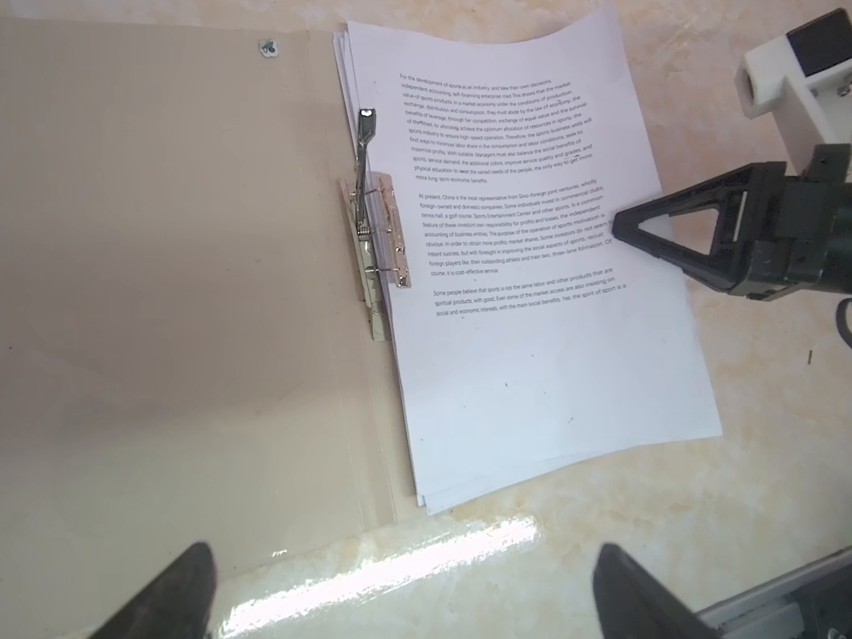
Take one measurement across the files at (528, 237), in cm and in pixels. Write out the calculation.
True span ≈ 30.8 cm
Opposite edges: (494, 44), (569, 464)
Apparent span = √((569 − 494)² + (464 − 44)²) = 427 px
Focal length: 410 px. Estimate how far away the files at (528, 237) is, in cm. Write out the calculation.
Depth = focal length × true span / apparent span = 410 × 30.8 / 427 = 29.6 cm
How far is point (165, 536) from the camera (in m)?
0.218
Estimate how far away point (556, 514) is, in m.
0.287
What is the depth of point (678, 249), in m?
0.269
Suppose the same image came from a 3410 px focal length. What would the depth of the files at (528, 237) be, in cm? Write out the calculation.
Depth = focal length × true span / apparent span = 3410 × 30.8 / 427 = 246.0 cm
